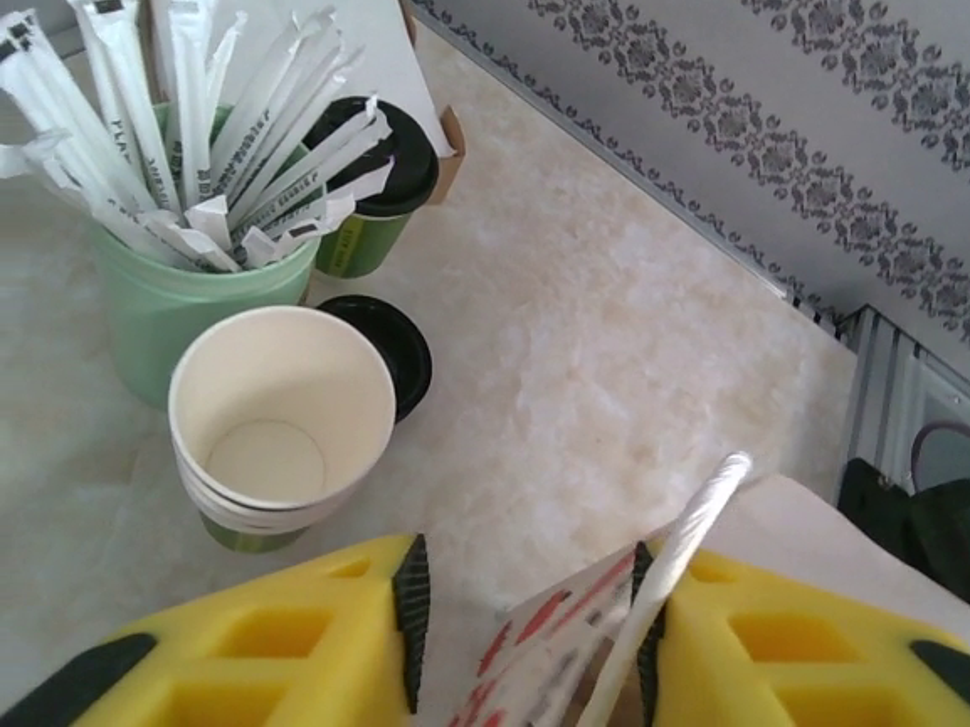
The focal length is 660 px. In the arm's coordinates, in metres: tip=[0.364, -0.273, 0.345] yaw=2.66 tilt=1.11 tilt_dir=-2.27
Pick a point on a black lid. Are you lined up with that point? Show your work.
Black lid: at (387, 327)
Spot straight below the gripper: (274, 722)
Offset right in the picture ≈ 0.020 m
Offset up in the picture ≈ 0.233 m
Picture right, in the arm's axes = (cos(yaw), sin(yaw)) = (cos(2.66), sin(2.66)) = (-0.886, 0.463)
Picture up, in the arm's axes = (-sin(yaw), cos(yaw)) = (-0.463, -0.886)
Move = offset right × picture right + offset up × picture up = 0.020 × (-0.886, 0.463) + 0.233 × (-0.463, -0.886) = (-0.126, -0.197) m
Goal = tip + move = (0.364, -0.273) + (-0.126, -0.197) = (0.238, -0.470) m
Distance to move = √((-0.126)² + (-0.197)²) = 0.234 m
Lined up (within 0.02 m)? 0.234 ≥ 0.02, so no
